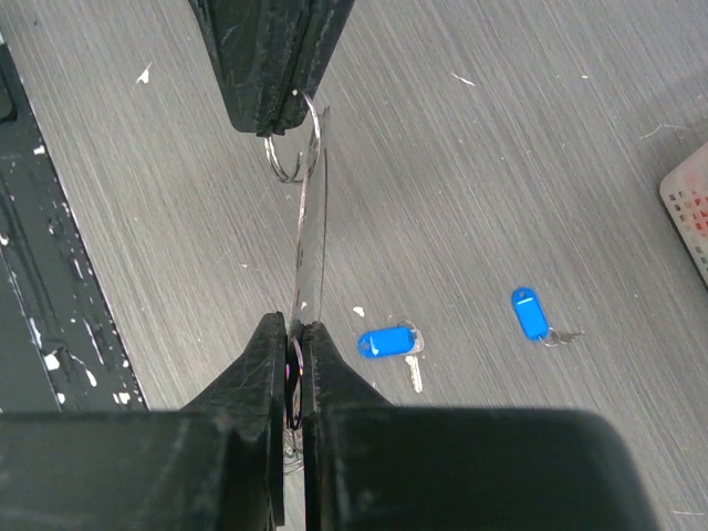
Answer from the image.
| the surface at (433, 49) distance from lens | 0.464 meters |
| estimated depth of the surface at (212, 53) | 0.112 meters |
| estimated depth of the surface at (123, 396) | 0.366 meters |
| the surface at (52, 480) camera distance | 0.030 meters |
